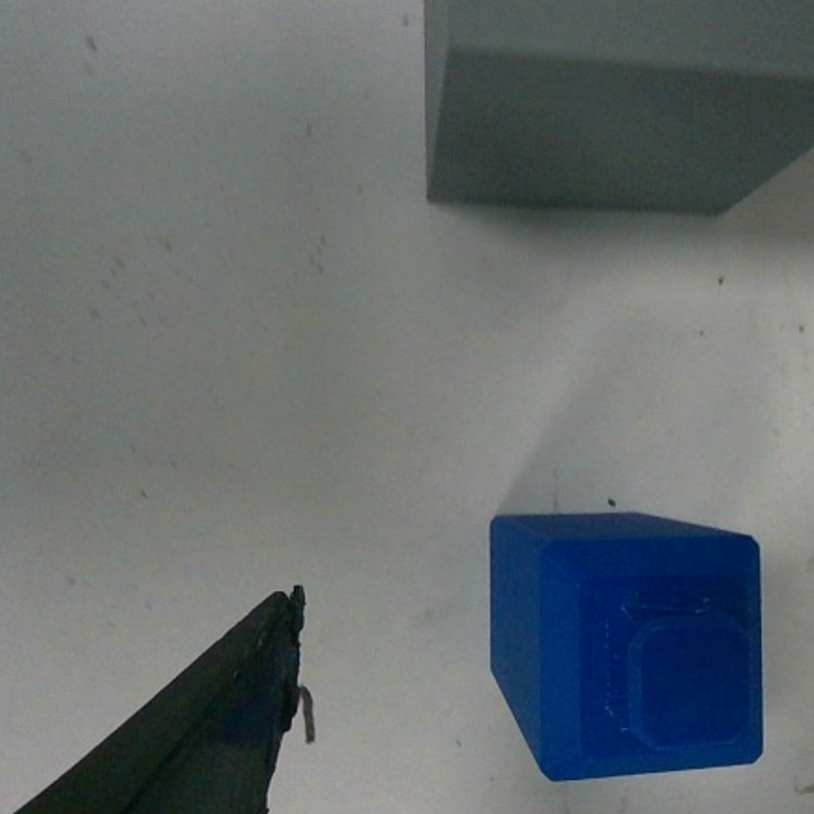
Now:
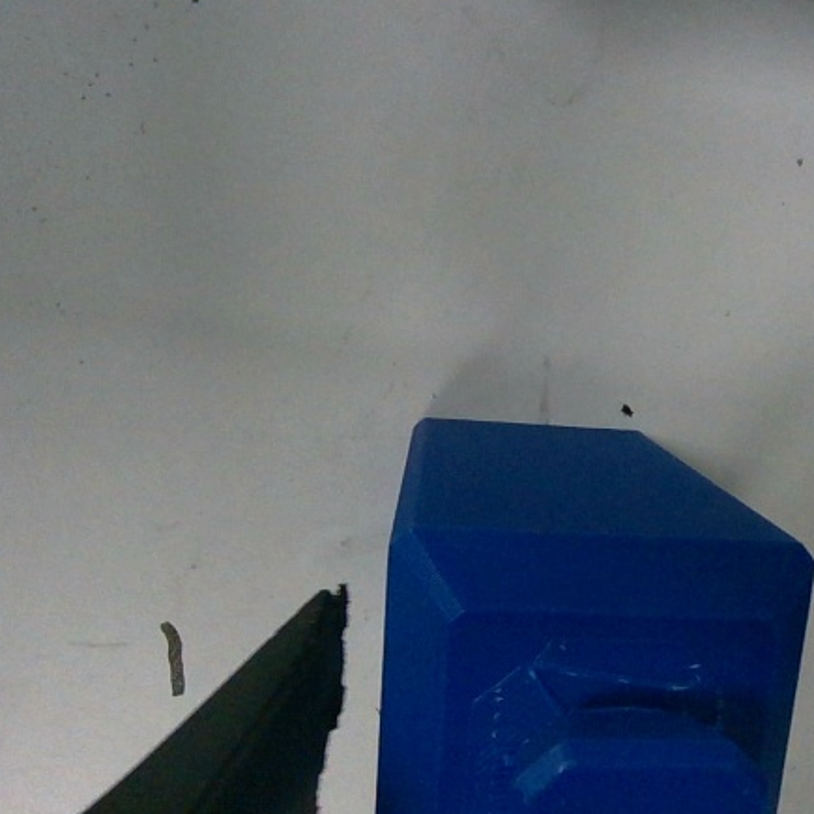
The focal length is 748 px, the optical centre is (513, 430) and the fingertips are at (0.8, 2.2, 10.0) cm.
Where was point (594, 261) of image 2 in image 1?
[580, 405]
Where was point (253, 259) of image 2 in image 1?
[357, 421]
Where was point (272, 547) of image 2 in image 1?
[376, 621]
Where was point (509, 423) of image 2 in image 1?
[543, 514]
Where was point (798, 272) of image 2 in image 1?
[711, 401]
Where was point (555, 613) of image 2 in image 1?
[631, 576]
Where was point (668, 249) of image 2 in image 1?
[627, 394]
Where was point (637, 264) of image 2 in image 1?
[608, 405]
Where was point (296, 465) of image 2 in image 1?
[391, 560]
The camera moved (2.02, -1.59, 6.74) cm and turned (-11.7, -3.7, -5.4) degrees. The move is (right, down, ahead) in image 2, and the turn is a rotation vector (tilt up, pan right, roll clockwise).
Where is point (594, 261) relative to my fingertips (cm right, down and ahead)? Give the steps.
Match in image 1: (580, 405)
Lens distortion: small
Without the rotation = (580, 405) rotated by (11.7, 3.7, 5.4) degrees = (641, 257)
Parallax in x = 641 - 594 = 47 px
Pixels from centre = 641 - 513 = 128 px
Depth = (focal length * move right - pixels from centre * move ahead) / parallax = (748 * 2.02 - 128 * 6.74) / 47 = (1510.96 - 862.72) / 47 = 648.24 / 47 = 13.8 cm
Right of the camera = (x - centre x) * depth / focal length = (594 - 513) * 13.8 / 748 = 1.5 cm
Down from the camera = (y - centre y) * depth / focal length = (261 - 430) * 13.8 / 748 = -3.1 cm
From the fingertips = (right, down, depth) - fingertips = (1.5, -3.1, 13.8) - (0.8, 2.2, 10.0) = (0.7, -5.3, 3.8) cm
Between the fingers? no
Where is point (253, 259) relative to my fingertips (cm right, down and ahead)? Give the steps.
Match in image 1: (357, 421)
Lens distortion: small
Without the rotation = (357, 421) rotated by (11.7, 3.7, 5.4) degrees = (412, 254)
Parallax in x = 412 - 253 = 159 px
Pixels from centre = 412 - 513 = -101 px
Depth = (focal length * move right - pixels from centre * move ahead) / parallax = (748 * 2.02 - (-101) * 6.74) / 159 = (1510.96 - (-680.74)) / 159 = 2191.7 / 159 = 13.8 cm
Right of the camera = (x - centre x) * depth / focal length = (253 - 513) * 13.8 / 748 = -4.8 cm
Down from the camera = (y - centre y) * depth / focal length = (259 - 430) * 13.8 / 748 = -3.2 cm
From the fingertips = (right, down, depth) - fingertips = (-4.8, -3.2, 13.8) - (0.8, 2.2, 10.0) = (-5.6, -5.4, 3.8) cm
Between the fingers? no
